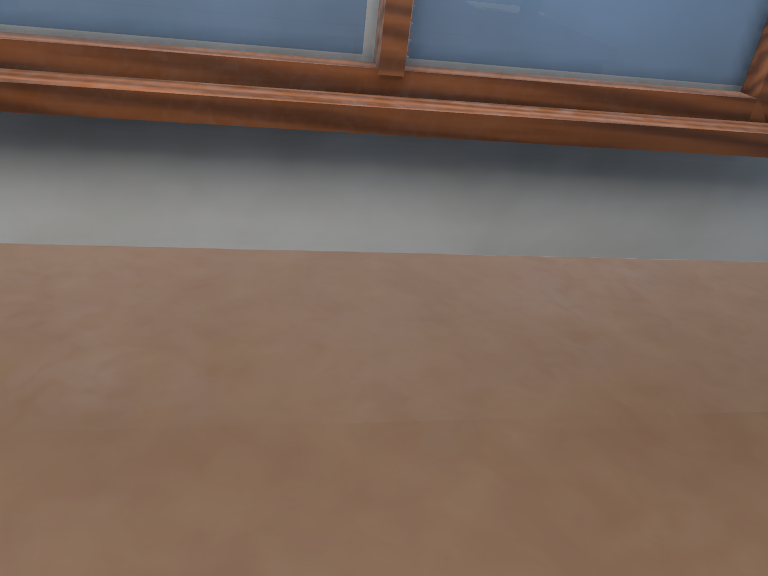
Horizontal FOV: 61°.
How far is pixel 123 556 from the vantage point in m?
0.32

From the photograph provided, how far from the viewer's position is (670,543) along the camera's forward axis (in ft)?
1.20

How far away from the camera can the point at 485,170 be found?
1.48 m

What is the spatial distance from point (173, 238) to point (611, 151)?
3.295 feet

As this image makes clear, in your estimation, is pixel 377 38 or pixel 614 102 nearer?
pixel 377 38

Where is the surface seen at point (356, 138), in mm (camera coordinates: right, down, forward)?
(-58, -316, 1392)

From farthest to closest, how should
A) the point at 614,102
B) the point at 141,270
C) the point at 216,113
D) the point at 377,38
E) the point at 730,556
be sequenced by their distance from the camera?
1. the point at 614,102
2. the point at 377,38
3. the point at 216,113
4. the point at 141,270
5. the point at 730,556

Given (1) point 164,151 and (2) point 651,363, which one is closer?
(2) point 651,363

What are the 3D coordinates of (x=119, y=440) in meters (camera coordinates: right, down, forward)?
(-0.156, 0.090, 0.388)

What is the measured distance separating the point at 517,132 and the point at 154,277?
89.3cm

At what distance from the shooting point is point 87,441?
385 mm

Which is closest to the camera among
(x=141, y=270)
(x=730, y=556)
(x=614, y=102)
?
(x=730, y=556)

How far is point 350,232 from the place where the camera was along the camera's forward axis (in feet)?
4.93

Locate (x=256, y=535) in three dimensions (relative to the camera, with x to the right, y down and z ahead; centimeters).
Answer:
(-6.6, 12.8, 34.1)

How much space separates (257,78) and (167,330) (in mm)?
852

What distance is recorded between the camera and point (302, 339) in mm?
499

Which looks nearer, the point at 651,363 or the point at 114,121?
the point at 651,363

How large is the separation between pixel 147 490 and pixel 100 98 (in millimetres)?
939

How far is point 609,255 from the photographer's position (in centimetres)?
165.1

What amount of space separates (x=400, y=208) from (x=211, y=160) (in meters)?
0.42

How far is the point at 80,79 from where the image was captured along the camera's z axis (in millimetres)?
1141

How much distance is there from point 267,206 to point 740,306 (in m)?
1.02

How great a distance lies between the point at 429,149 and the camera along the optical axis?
1.43 metres
